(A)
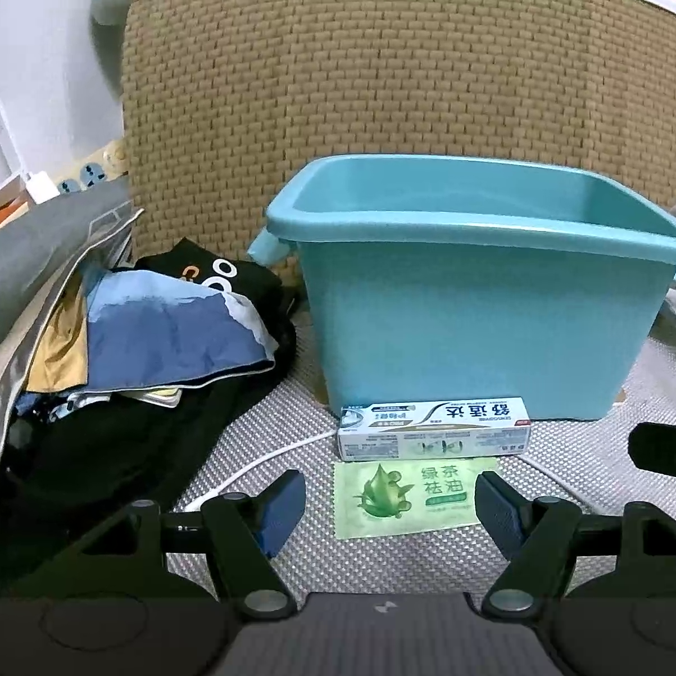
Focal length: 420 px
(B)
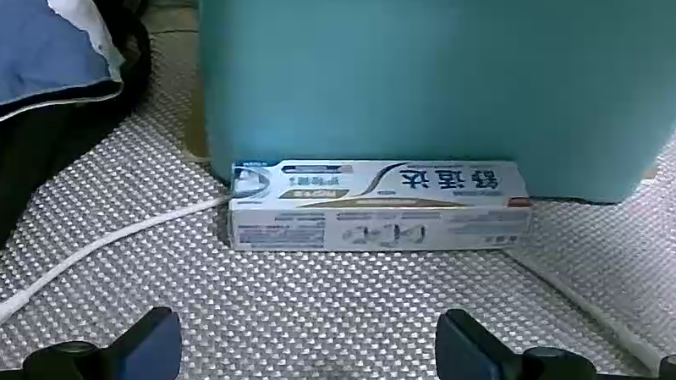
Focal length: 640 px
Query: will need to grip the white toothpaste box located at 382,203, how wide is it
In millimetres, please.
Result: 37 mm.
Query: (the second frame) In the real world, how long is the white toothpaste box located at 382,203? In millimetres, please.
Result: 120 mm.
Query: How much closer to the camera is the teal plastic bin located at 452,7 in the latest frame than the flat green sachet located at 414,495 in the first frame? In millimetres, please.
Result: 33 mm.
